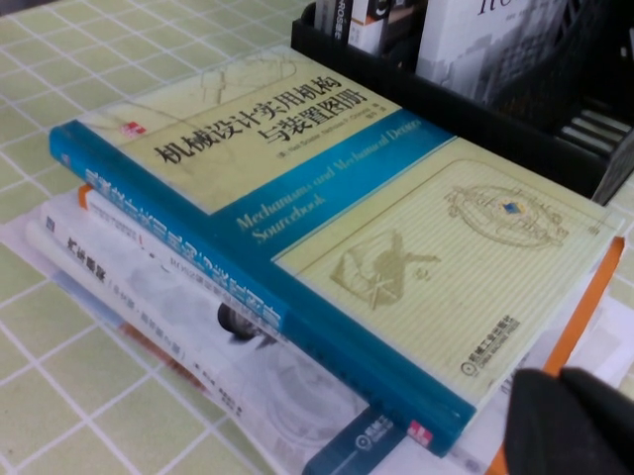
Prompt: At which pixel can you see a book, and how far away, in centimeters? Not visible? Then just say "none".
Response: column 327, row 228, 29.1 cm

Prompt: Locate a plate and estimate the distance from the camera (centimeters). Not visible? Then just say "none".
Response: none

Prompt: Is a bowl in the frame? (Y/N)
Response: N

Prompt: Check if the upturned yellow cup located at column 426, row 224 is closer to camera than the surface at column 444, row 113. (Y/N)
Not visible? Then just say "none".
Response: none

